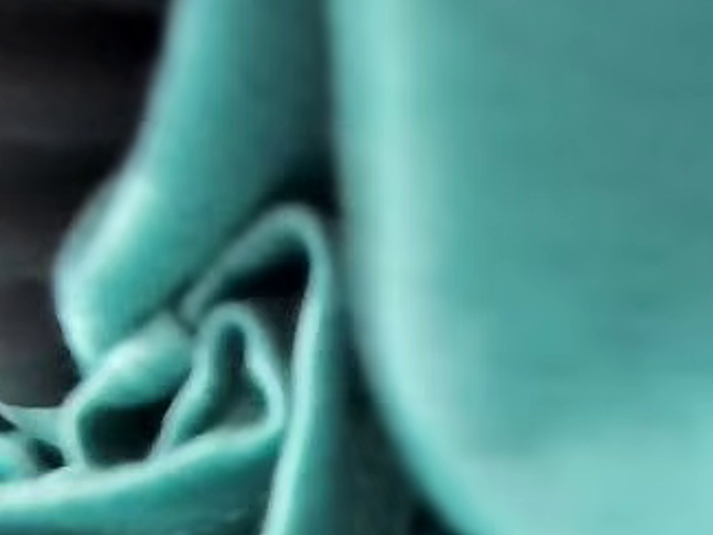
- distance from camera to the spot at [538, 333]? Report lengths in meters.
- 0.064 meters.
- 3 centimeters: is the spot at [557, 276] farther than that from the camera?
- Yes.
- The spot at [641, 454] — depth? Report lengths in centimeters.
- 6.2 centimeters.
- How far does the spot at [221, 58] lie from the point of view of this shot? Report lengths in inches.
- 2.6 inches.
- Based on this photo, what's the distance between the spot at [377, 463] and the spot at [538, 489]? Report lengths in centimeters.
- 1.7 centimeters.
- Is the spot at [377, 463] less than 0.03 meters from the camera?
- No.
